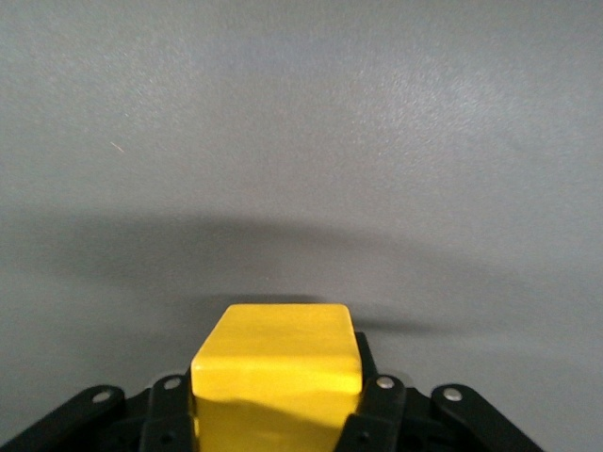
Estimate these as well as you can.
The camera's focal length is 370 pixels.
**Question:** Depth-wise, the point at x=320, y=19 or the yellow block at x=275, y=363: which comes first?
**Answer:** the yellow block at x=275, y=363

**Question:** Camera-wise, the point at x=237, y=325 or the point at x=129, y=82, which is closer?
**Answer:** the point at x=237, y=325

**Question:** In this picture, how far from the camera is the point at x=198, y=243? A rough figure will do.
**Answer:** 0.18 m

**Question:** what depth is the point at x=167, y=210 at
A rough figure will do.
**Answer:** 0.18 m

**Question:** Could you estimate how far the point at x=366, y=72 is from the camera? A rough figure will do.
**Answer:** 0.17 m

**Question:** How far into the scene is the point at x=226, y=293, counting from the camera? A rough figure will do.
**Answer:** 0.18 m

